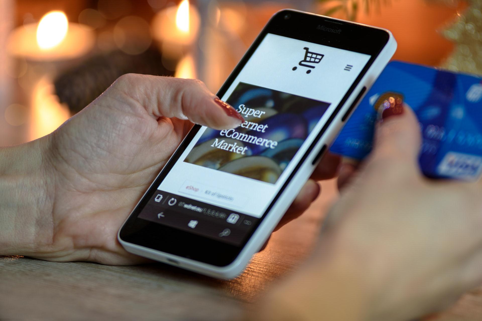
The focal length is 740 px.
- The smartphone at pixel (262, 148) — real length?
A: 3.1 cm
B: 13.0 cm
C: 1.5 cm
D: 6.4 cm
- B
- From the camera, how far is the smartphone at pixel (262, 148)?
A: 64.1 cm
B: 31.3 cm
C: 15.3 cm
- B
